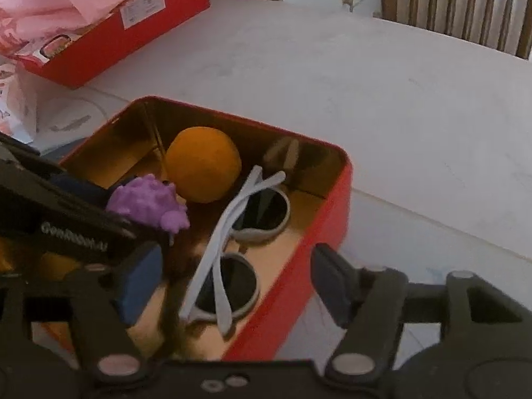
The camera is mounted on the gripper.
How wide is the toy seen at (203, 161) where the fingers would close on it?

Maybe 5.0 centimetres.

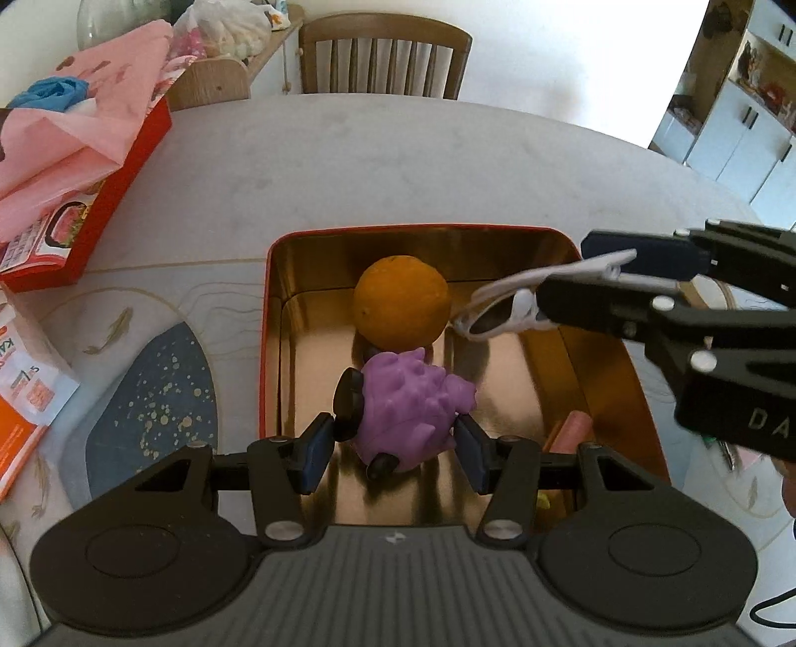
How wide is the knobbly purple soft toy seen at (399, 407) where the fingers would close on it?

Maybe 5.5 centimetres.

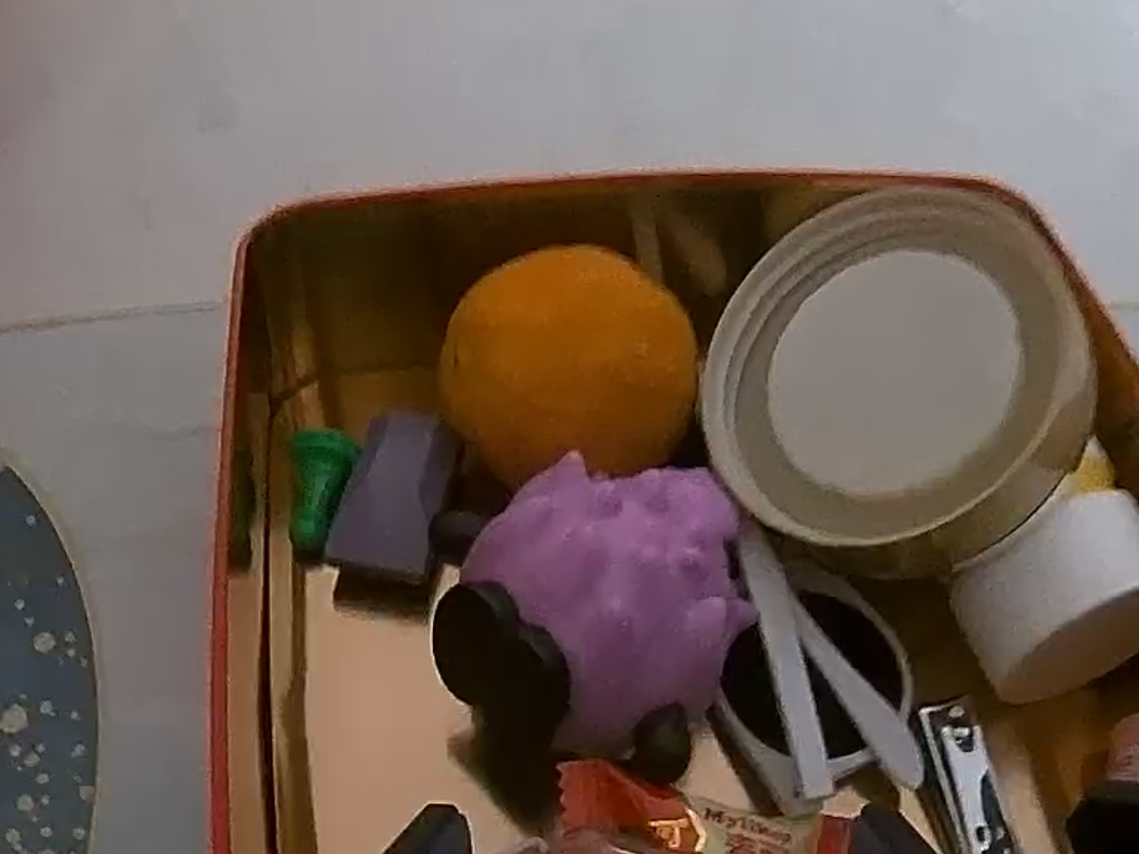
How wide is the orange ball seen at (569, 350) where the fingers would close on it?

Maybe 5.2 centimetres.

